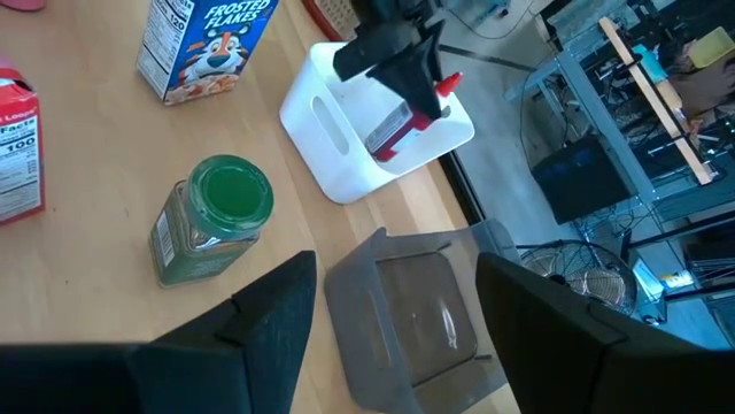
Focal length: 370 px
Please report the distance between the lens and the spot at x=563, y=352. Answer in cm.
6.8 cm
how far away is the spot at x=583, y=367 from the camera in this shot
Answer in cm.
6.3 cm
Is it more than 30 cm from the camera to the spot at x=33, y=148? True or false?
false
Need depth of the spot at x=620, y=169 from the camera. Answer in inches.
95.9 in
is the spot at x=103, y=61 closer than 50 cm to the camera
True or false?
true
